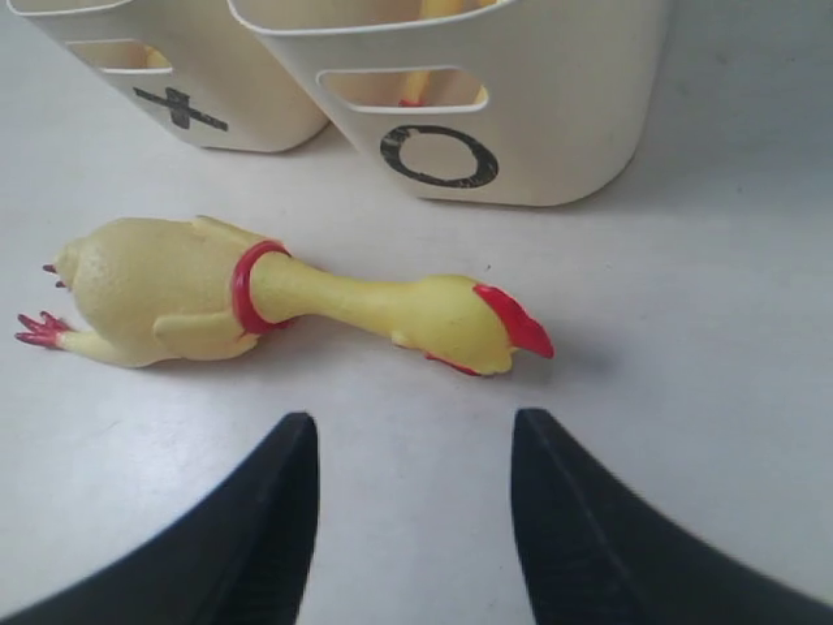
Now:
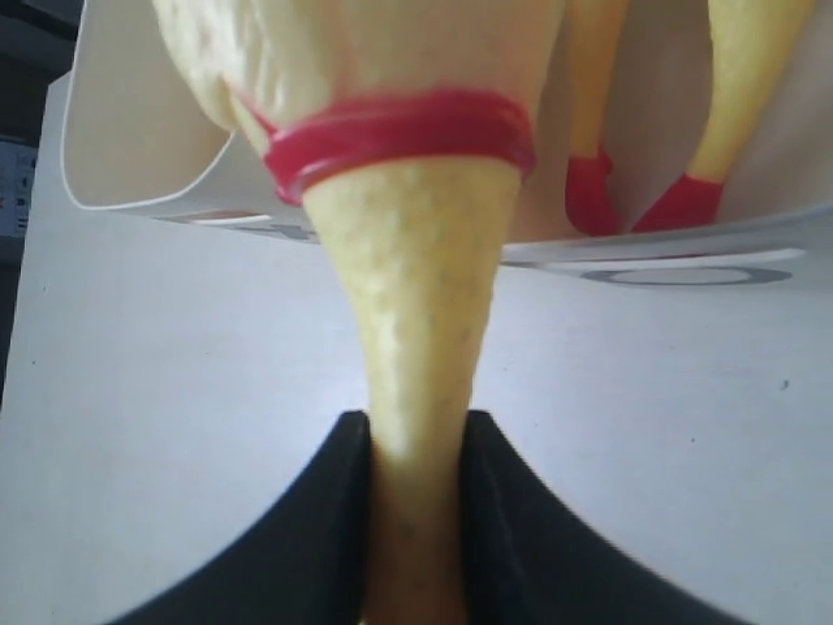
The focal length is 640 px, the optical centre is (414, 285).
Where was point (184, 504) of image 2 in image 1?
out of view
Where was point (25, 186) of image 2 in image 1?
out of view
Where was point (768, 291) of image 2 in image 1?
[495, 213]
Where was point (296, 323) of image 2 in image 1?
[148, 205]
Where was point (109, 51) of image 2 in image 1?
out of view
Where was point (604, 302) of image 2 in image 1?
[396, 211]
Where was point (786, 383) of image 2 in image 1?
[489, 267]
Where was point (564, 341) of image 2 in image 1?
[360, 234]
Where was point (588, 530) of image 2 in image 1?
on the gripper
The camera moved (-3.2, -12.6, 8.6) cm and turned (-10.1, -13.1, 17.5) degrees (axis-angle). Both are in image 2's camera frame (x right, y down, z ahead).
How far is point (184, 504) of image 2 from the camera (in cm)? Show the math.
Same point in image 1: out of view, so can't triangulate
Estimated depth ≈ 47.5 cm
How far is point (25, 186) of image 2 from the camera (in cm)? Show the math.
Same point in image 1: out of view, so can't triangulate
Estimated depth ≈ 145.0 cm
